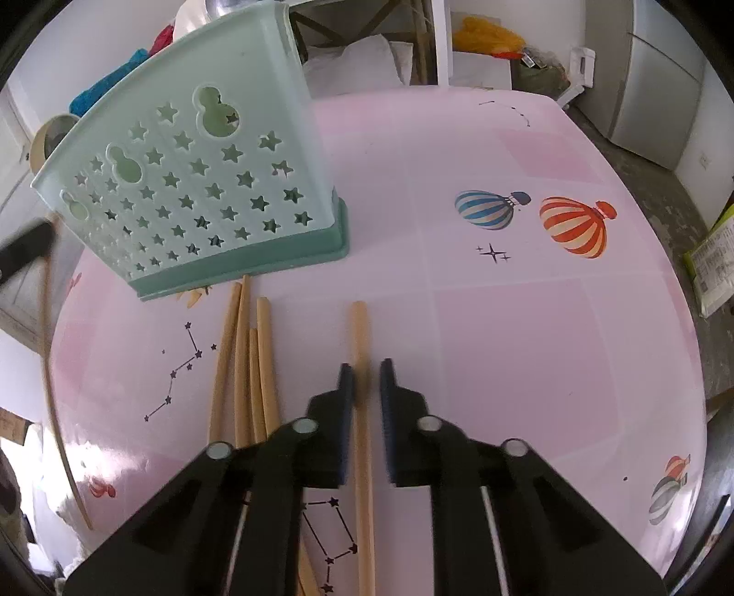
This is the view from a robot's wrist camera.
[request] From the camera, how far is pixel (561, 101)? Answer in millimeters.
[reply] 1076 mm
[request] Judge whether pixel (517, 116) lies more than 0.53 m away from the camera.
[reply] no
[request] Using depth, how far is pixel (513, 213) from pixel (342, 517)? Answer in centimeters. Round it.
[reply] 21 cm
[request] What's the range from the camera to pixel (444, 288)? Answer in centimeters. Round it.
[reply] 15 cm
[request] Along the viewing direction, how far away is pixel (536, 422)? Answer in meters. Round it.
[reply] 0.11 m
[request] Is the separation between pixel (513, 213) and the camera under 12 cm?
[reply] no
